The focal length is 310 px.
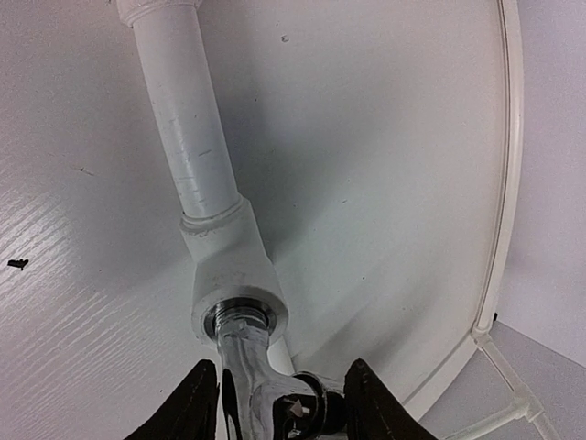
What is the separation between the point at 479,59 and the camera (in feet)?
0.859

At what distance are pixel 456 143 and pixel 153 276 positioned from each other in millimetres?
283

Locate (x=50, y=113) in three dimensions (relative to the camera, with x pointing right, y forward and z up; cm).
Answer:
(-9.5, 9.7, 4.1)

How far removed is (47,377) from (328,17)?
0.258 meters

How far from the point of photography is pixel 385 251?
24.8 centimetres

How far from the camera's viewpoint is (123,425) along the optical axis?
0.156m

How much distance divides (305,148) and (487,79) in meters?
0.271

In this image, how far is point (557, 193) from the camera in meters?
0.400

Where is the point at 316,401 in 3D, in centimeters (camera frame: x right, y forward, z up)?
(1.0, 8.4, -5.7)

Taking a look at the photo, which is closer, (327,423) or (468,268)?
(327,423)

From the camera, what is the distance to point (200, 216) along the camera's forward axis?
0.422 ft

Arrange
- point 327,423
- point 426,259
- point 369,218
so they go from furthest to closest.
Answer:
point 426,259 > point 369,218 > point 327,423

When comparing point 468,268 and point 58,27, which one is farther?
point 468,268

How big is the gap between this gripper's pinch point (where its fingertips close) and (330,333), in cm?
15.6

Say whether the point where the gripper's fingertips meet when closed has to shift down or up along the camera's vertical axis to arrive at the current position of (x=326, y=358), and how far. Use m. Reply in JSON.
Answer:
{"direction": "down", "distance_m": 0.073}

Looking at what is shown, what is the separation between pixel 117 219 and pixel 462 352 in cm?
68.4

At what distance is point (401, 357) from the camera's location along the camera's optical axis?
1.134 ft

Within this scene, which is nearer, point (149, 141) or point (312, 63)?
point (149, 141)

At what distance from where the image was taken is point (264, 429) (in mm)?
73

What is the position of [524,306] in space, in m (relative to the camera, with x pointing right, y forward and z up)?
(0.584, 0.584, -0.225)

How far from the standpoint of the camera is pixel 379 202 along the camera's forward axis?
22.4cm

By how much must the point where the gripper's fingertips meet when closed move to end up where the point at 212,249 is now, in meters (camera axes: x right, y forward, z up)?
(-0.031, 0.037, 0.037)

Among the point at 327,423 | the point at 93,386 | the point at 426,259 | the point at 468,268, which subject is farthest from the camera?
the point at 468,268

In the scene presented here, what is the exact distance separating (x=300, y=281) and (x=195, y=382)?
0.431ft

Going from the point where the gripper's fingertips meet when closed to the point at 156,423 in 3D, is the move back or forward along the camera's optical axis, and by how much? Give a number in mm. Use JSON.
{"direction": "back", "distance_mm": 37}

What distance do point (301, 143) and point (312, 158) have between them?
12mm

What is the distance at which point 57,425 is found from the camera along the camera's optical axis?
129 mm
